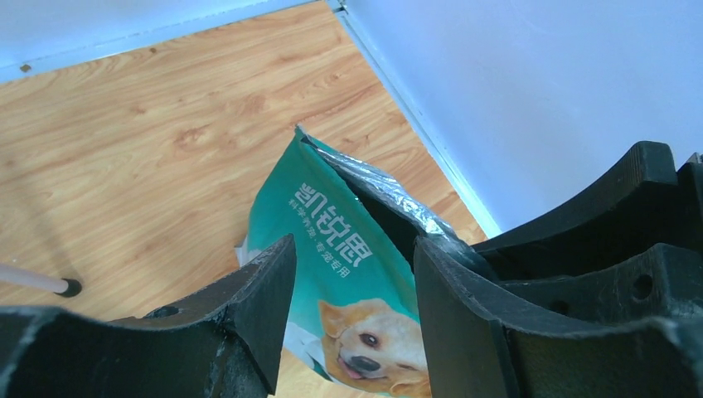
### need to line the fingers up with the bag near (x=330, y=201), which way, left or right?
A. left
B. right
A. left

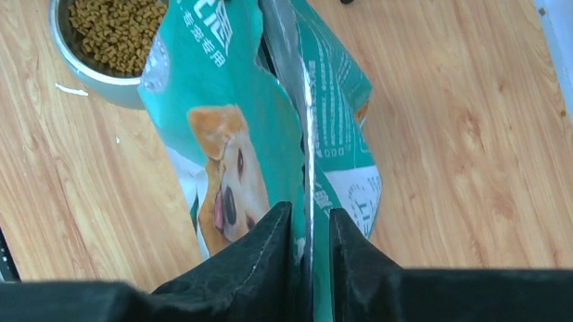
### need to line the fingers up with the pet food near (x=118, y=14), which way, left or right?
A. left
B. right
A. left

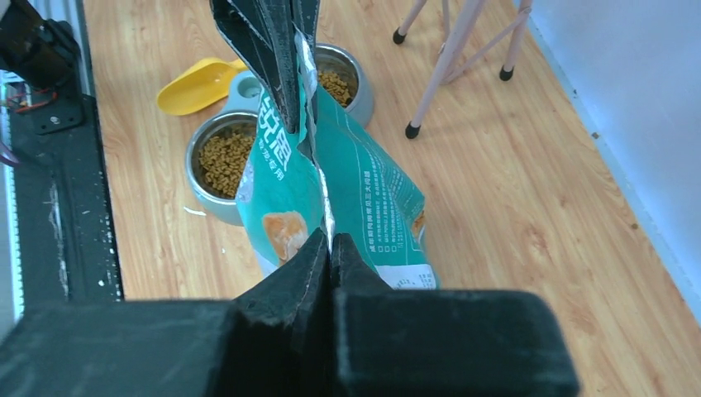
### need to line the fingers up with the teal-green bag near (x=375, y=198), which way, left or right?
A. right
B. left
A. right

